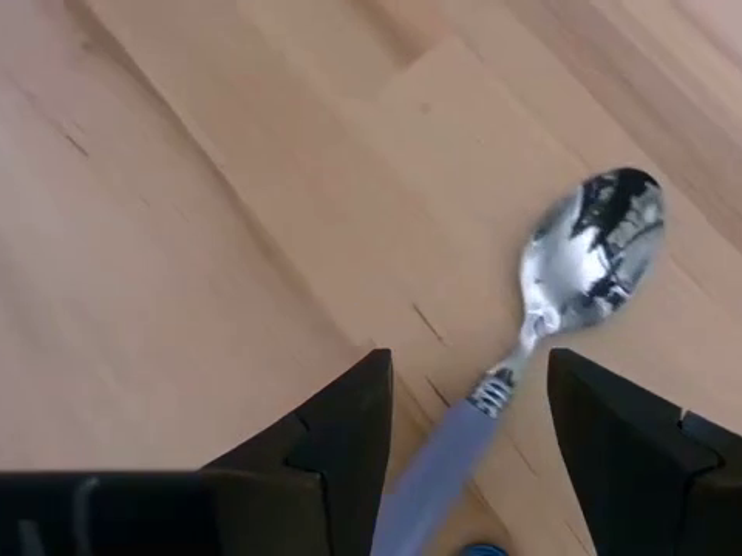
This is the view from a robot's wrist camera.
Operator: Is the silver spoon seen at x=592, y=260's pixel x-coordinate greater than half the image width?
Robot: Yes.
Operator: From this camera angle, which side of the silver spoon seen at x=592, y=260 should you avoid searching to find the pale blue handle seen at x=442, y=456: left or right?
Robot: Right.
